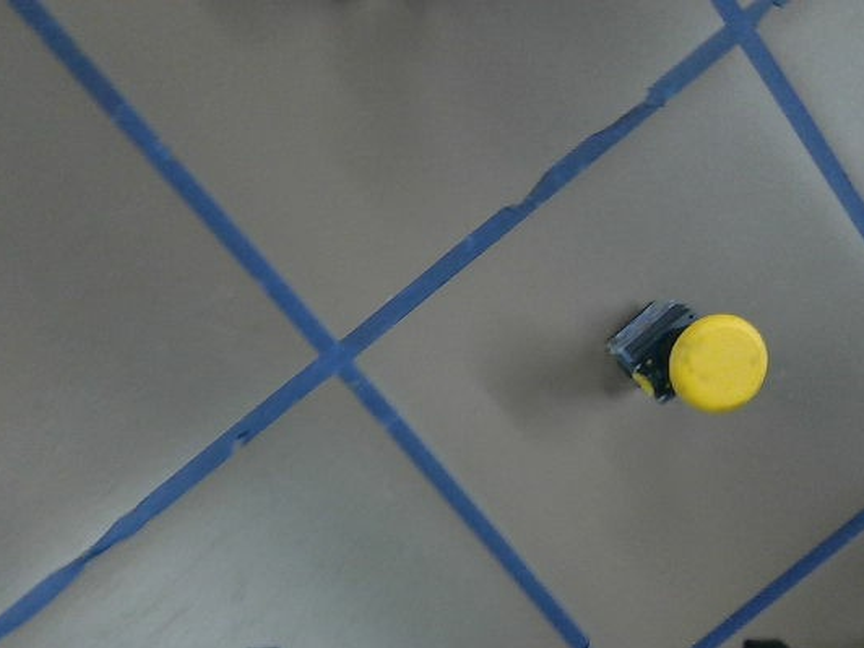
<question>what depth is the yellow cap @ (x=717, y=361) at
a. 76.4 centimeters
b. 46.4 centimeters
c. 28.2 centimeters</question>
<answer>c</answer>
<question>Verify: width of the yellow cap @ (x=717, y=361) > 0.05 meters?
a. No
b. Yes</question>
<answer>a</answer>
